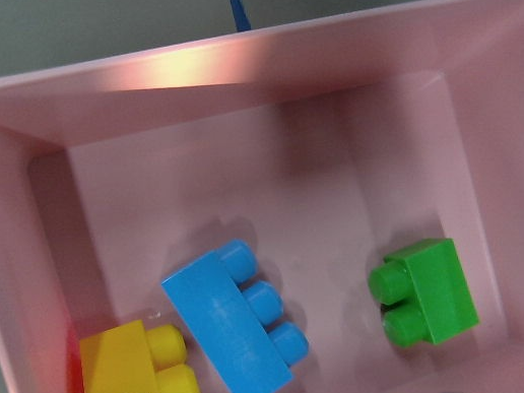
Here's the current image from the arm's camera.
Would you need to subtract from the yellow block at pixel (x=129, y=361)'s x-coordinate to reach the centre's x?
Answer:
No
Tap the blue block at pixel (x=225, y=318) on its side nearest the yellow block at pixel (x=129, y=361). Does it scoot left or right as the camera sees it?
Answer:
Right
